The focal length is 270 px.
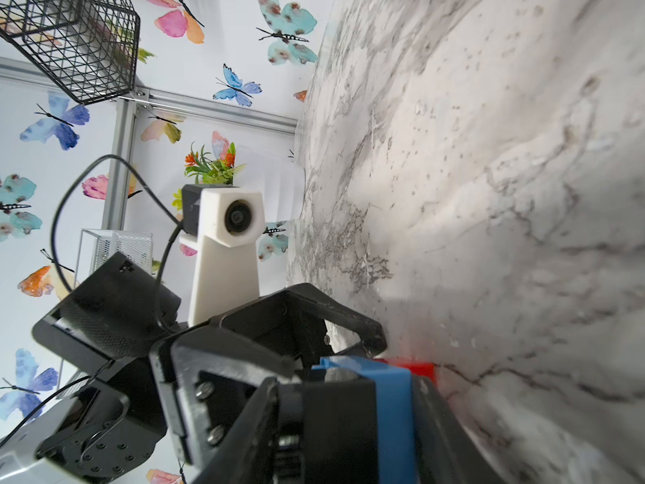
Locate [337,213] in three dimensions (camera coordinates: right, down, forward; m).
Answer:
(0.016, -0.026, 0.266)

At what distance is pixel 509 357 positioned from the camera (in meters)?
0.08

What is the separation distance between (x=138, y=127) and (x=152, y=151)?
0.06m

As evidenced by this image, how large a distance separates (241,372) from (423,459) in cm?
7.0

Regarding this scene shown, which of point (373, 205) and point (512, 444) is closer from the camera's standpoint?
point (512, 444)

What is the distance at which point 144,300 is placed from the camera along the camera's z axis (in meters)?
0.19

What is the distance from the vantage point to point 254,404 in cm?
8.2

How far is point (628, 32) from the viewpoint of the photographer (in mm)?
54

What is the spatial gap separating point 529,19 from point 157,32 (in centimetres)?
61.4

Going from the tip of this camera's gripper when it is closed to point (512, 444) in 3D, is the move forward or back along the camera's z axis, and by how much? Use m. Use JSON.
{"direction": "back", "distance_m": 0.021}

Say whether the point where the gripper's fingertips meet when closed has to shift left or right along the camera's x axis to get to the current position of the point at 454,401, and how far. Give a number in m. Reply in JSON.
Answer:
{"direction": "right", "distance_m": 0.042}

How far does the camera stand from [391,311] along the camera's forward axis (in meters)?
0.15

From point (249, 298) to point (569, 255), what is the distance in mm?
178

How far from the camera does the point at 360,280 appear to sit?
0.20 m

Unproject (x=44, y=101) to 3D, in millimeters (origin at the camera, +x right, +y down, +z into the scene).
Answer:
(-617, -293, 647)

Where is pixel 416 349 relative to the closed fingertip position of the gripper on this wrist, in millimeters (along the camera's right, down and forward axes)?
(37, -4, 28)

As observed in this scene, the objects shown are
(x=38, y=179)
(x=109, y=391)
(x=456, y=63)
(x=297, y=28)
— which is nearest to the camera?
(x=456, y=63)

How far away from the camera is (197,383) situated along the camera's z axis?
11.9 centimetres

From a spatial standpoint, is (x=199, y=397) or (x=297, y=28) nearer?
(x=199, y=397)

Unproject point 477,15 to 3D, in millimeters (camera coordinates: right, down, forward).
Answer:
(59, -80, 98)

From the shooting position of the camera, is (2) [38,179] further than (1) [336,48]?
Yes

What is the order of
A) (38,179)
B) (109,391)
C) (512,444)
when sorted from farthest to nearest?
(38,179), (109,391), (512,444)

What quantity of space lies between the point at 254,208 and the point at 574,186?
0.15 m

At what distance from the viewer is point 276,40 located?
479 millimetres

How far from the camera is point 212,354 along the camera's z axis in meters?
0.11

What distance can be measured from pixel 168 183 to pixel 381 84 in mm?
658

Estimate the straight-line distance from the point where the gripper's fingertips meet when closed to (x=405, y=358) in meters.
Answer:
0.05
